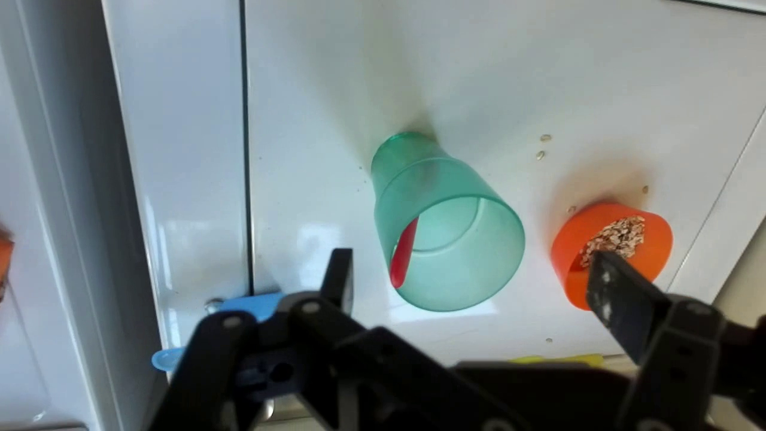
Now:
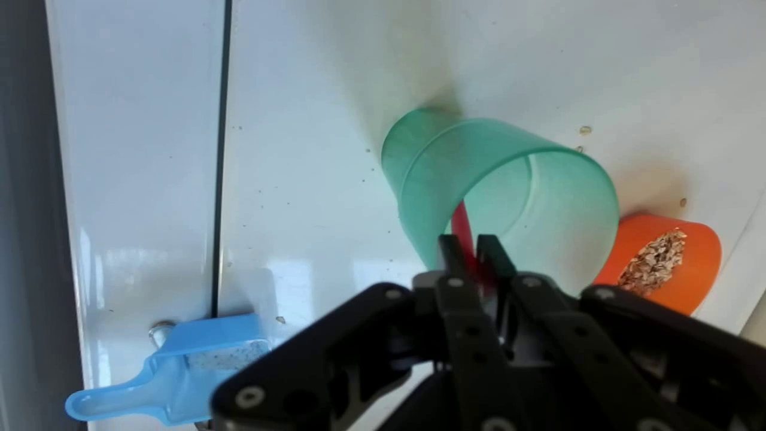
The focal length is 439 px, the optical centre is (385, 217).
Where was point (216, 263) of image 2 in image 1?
[250, 256]
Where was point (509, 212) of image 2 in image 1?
[464, 219]
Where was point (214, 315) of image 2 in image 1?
[251, 293]
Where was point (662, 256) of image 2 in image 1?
[625, 236]
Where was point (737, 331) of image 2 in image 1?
[714, 296]
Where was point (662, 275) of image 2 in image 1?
[625, 252]
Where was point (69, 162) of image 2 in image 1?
[141, 190]
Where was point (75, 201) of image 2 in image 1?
[146, 217]
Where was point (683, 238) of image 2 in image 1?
[643, 221]
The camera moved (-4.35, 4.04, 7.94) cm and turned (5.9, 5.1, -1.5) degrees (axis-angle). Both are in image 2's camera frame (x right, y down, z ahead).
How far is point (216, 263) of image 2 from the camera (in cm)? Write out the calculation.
Match in image 1: (250, 256)
Lens distortion: small
Without the rotation = (250, 256) rotated by (-5.9, -5.1, 1.5) degrees = (202, 300)
Parallax in y = 300 - 263 = 37 px
Pixels from centre = 300 - 217 = 83 px
Depth = (focal length × move down - pixels from centre × move ahead) / parallax = (439 × 4.04 - 83 × 7.94) / 37 = (1773.56 - 659.02) / 37 = 1114.54 / 37 = 30.1 cm
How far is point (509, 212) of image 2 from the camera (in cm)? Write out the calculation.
Match in image 1: (464, 219)
Lens distortion: small
Without the rotation = (464, 219) rotated by (-5.9, -5.1, 1.5) degrees = (424, 266)
Parallax in x = 424 - 509 = -85 px
Pixels from centre = 424 - 385 = 39 px
Depth = (focal length × move right - pixels from centre × move ahead) / parallax = (439 × (-4.35) - 39 × 7.94) / (-85) = (-1909.65 - 309.66) / (-85) = -2219.31 / (-85) = 26.1 cm
